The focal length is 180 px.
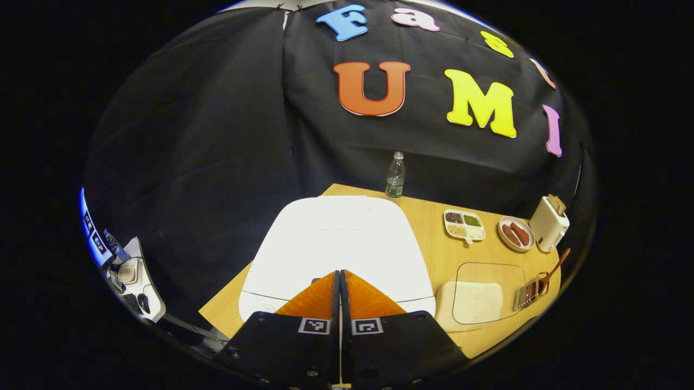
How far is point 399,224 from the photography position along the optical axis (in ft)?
0.861

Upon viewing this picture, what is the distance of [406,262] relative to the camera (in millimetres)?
195

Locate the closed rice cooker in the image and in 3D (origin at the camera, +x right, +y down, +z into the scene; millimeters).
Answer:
[336, 238], at (-14, 69, 247)

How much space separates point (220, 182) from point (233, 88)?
17.70 inches

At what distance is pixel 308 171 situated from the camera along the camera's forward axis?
0.816m

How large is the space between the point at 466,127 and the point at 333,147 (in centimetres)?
57.0

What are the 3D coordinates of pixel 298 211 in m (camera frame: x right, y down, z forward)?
(-0.086, 0.029, 0.304)

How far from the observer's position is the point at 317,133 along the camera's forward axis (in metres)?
0.716

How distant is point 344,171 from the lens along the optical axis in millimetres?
758

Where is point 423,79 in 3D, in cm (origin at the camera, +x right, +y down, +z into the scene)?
(30.3, -52.2, 47.5)

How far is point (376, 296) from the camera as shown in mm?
102

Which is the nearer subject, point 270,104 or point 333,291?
point 333,291

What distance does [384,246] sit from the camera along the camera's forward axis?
8.95 inches

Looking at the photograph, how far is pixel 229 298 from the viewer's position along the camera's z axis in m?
0.253

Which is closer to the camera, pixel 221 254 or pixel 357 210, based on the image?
pixel 357 210

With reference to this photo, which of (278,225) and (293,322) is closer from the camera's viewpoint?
(293,322)

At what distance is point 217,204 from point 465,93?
3.732ft

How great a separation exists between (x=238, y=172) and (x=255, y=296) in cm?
63.9
